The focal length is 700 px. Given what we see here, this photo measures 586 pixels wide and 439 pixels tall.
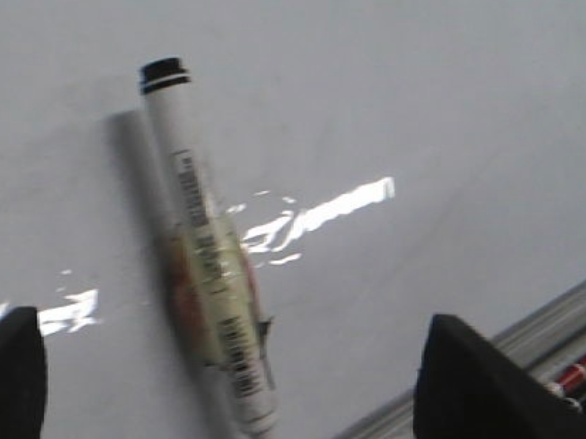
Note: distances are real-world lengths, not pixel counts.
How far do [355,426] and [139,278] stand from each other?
101 mm

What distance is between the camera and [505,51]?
0.34 m

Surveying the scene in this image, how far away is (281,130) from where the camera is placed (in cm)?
25.7

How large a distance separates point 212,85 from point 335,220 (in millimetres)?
70

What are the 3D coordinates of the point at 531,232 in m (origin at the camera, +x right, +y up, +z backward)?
(0.112, -0.006, -0.343)

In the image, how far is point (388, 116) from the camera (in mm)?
291

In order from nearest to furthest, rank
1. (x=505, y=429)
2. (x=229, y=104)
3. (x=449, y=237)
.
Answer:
1. (x=505, y=429)
2. (x=229, y=104)
3. (x=449, y=237)

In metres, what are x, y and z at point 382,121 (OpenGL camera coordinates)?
(0.037, 0.041, -0.289)

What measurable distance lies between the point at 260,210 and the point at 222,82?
4.7 centimetres

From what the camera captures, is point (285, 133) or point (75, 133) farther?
point (285, 133)

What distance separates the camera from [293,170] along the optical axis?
259 millimetres

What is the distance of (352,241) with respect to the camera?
0.27 metres

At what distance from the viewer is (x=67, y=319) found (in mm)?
206

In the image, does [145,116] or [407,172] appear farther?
[407,172]

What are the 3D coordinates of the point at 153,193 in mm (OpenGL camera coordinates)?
(-45, 8, -224)

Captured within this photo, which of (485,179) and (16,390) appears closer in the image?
(16,390)

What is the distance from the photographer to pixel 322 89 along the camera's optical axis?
0.888ft

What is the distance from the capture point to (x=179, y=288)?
22.4cm

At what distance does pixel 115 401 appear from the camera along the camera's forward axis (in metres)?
0.21

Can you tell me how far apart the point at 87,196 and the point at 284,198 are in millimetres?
75

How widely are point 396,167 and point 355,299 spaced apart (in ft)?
0.19

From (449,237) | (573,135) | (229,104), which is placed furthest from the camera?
(573,135)

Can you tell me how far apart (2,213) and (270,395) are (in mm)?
98
